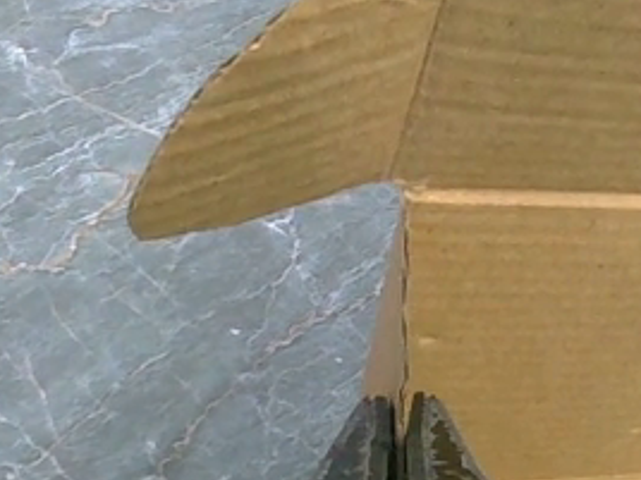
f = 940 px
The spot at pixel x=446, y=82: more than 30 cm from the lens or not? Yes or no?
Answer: No.
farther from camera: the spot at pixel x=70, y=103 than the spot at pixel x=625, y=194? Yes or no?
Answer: Yes.
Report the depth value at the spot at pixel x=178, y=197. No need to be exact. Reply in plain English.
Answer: 11 cm, roughly.
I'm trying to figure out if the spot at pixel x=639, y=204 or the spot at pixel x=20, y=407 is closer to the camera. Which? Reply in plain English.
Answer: The spot at pixel x=639, y=204 is closest.
